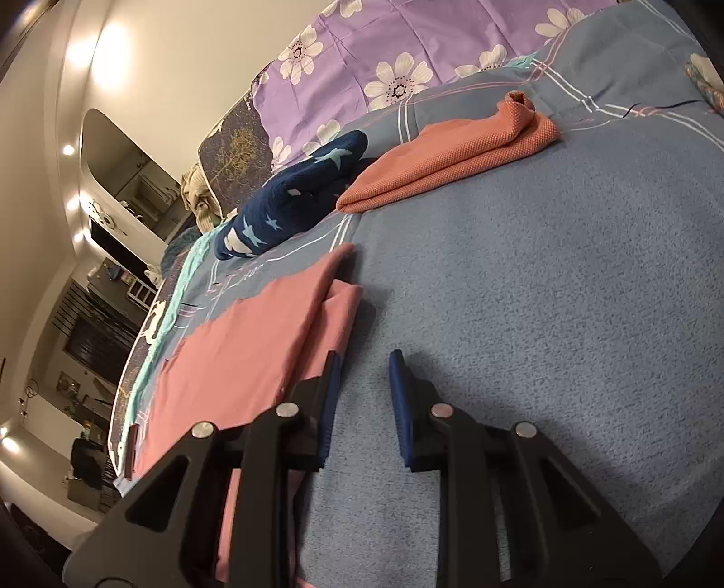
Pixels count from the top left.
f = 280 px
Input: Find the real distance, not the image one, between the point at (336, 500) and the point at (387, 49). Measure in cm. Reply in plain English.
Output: Between the point at (336, 500) and the point at (387, 49), the distance is 98.1 centimeters.
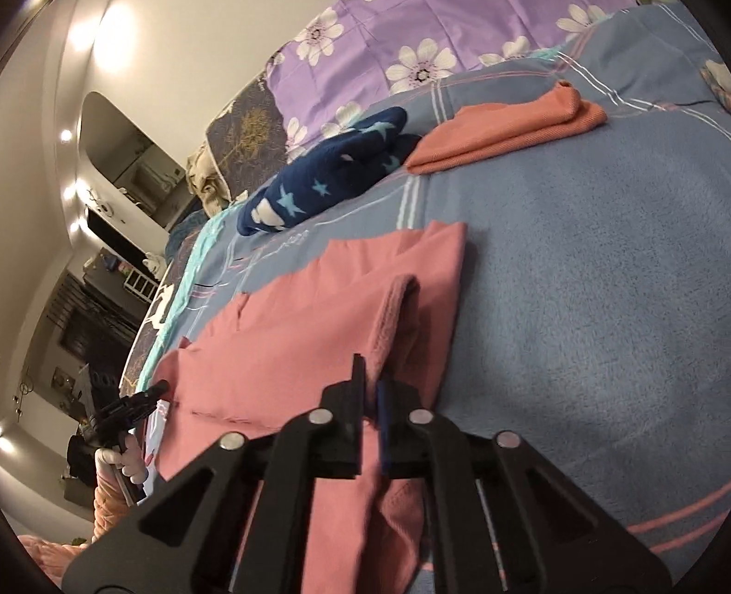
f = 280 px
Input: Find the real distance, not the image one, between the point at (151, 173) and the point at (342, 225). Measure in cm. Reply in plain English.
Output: Between the point at (151, 173) and the point at (342, 225), the distance is 424.2 centimeters.
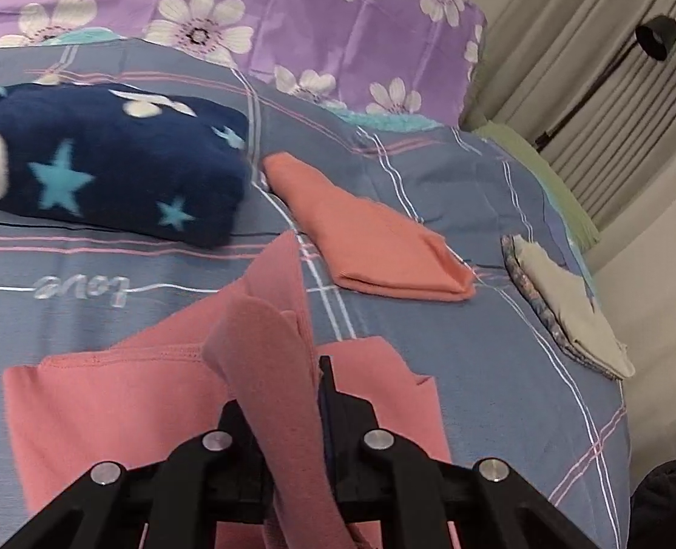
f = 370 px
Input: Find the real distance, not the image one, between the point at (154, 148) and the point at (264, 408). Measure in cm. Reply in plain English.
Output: Between the point at (154, 148) and the point at (264, 408), the distance is 21.8 centimeters.
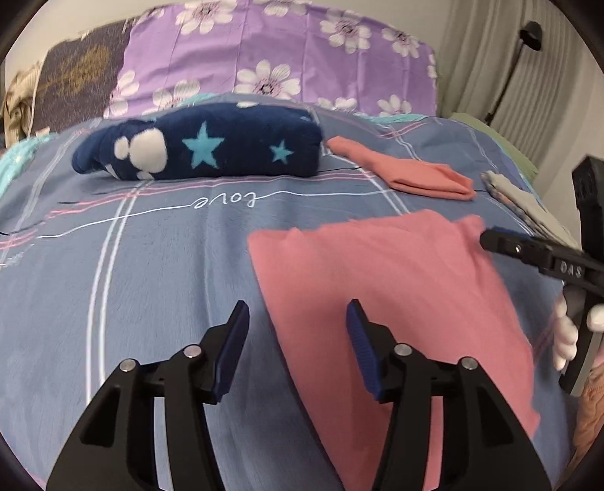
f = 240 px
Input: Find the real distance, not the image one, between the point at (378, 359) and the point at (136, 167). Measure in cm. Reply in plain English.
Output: Between the point at (378, 359) and the point at (136, 167), the distance is 32.6 centimeters.
